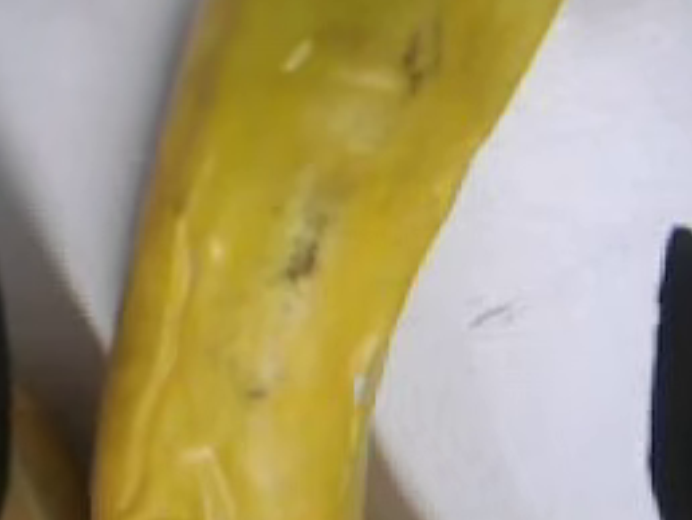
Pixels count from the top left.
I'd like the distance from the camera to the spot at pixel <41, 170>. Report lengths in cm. 19.4 centimetres
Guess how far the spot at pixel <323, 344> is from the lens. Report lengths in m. 0.153 metres
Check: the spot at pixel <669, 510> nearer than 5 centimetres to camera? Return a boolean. false
